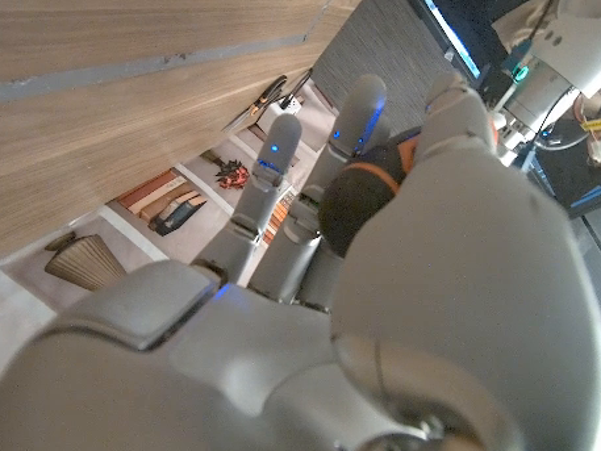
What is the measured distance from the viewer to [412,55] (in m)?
1.70

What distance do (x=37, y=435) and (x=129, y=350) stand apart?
0.01 m

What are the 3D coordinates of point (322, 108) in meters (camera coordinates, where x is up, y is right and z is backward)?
(0.387, 0.084, -1.059)

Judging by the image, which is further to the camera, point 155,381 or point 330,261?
point 330,261

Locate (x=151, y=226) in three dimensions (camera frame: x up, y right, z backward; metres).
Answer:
(-0.003, -0.254, -0.528)

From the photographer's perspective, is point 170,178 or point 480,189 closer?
point 480,189

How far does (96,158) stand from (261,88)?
38.4cm

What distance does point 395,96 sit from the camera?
1.81 metres

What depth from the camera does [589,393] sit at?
38 millimetres

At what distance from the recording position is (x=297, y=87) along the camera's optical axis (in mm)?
824

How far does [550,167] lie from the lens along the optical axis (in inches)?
70.37

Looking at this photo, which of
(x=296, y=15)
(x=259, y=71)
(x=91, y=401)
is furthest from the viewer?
(x=259, y=71)

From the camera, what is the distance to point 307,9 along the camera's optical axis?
0.53 m

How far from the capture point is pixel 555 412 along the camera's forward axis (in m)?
0.04

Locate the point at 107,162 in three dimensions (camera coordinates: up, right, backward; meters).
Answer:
(0.077, -0.256, -0.416)

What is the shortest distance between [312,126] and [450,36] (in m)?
1.16

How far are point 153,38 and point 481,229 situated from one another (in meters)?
0.35

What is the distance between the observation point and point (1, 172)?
0.29 meters

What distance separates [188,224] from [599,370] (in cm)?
59.0

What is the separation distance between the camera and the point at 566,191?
1.79 meters

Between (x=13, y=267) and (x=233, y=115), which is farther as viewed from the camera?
(x=233, y=115)

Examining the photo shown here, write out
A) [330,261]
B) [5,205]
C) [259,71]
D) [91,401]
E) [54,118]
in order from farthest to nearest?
[259,71] → [5,205] → [54,118] → [330,261] → [91,401]

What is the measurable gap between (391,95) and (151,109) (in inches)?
67.76
